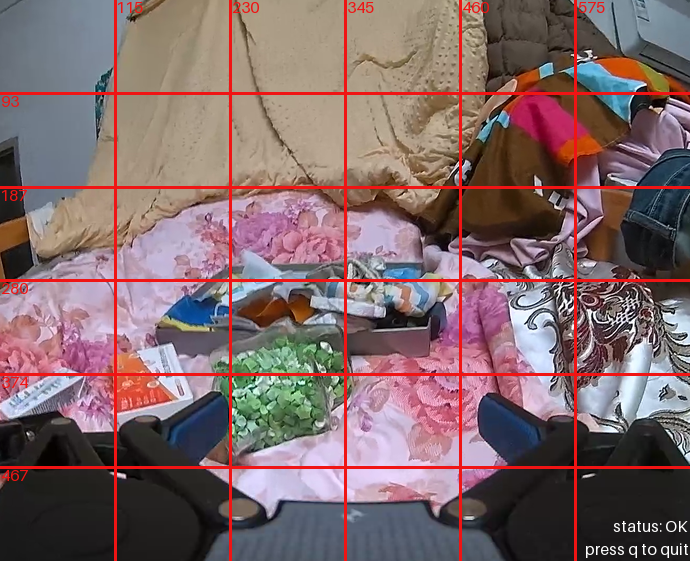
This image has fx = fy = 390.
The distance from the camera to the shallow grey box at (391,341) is 42.9 centimeters.
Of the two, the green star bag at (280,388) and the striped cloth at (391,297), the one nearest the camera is the green star bag.
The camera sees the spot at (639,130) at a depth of 45.1 centimeters.
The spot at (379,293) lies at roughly 42.9 centimeters from the camera.
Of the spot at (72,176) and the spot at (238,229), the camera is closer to the spot at (238,229).
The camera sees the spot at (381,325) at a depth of 44.3 centimeters.
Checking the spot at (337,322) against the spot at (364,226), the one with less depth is the spot at (337,322).
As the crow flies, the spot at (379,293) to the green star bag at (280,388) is 15.7 centimeters.
